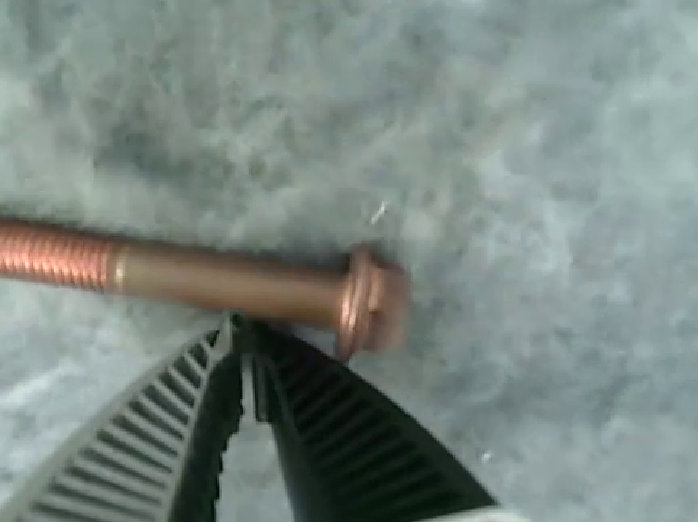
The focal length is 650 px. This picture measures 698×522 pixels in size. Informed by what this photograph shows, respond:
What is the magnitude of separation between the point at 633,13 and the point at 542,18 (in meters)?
0.01

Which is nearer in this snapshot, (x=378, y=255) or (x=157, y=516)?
(x=157, y=516)

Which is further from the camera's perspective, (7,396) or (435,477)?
(7,396)

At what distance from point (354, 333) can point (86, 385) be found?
0.178 ft

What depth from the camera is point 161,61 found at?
10.4cm

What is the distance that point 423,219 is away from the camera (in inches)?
4.61

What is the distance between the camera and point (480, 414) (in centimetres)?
13.4

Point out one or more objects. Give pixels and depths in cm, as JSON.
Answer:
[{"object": "copper bolt", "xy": [171, 275], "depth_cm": 11.3}]

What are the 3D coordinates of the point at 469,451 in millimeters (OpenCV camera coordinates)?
(25, 40, 138)

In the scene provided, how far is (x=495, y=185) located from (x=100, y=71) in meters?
0.07

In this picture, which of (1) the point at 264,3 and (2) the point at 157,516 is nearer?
(2) the point at 157,516

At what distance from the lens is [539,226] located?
11.9 centimetres

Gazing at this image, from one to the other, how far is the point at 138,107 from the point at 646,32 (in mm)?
83

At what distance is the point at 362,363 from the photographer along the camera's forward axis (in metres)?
0.13

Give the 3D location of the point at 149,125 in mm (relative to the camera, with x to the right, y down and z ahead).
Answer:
(-33, -23, 107)

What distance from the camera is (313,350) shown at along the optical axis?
11.5 centimetres

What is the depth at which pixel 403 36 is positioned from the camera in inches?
4.14

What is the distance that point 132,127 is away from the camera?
0.352ft
